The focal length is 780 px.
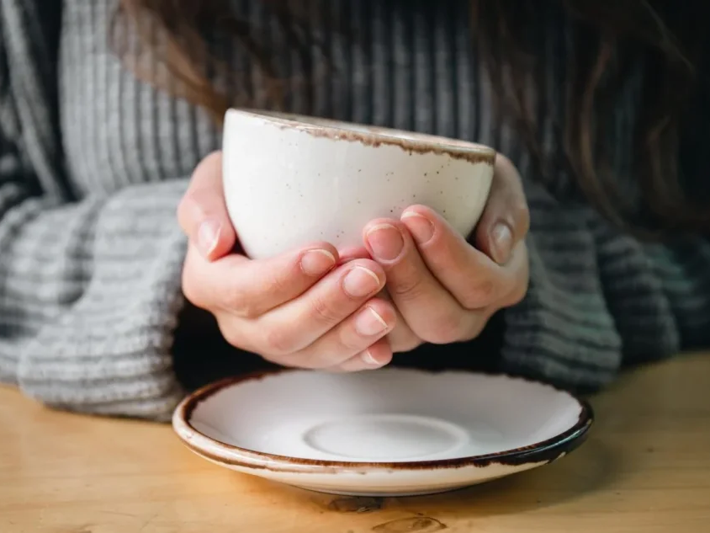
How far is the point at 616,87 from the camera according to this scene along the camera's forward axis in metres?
0.64

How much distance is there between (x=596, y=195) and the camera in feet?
1.99

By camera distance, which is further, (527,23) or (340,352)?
(527,23)

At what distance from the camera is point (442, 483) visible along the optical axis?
1.06ft

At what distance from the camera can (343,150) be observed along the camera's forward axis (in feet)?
1.12

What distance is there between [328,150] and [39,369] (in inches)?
10.9

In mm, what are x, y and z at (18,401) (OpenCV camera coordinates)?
(-230, 92, 528)

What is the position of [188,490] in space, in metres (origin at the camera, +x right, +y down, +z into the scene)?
(-0.08, 0.11, 0.37)

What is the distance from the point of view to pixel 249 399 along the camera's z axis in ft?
1.48

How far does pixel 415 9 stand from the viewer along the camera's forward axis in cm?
63

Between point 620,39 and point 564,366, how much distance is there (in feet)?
0.90

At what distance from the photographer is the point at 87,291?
567mm

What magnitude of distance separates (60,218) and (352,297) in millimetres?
371

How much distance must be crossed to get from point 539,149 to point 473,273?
0.27 meters

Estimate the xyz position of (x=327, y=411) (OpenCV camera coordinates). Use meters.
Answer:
(-0.02, 0.09, 0.46)

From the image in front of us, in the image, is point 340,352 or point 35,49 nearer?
point 340,352

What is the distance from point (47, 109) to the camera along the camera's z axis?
69 centimetres

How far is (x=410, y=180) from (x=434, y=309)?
8 cm

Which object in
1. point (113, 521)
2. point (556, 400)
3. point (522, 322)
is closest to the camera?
point (113, 521)

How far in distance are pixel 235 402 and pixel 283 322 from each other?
0.26ft

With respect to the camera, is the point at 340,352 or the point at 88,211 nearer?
the point at 340,352

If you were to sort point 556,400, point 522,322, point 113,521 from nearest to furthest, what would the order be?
point 113,521
point 556,400
point 522,322

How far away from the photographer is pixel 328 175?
35cm
